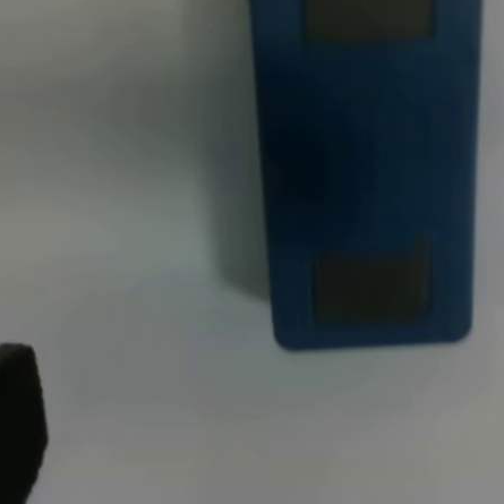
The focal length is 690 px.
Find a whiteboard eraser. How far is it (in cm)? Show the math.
Position in the image: (367, 152)
Edges: (261, 155), (476, 155)
Apparent size = 476 - 261 = 215 px
Real size: about 5.0 cm
Distance = focal length * real size / apparent size = 690 * 5.0 / 215 = 16.0 cm
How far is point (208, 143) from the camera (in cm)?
18.1
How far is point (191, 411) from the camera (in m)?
0.210
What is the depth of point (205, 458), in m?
0.216
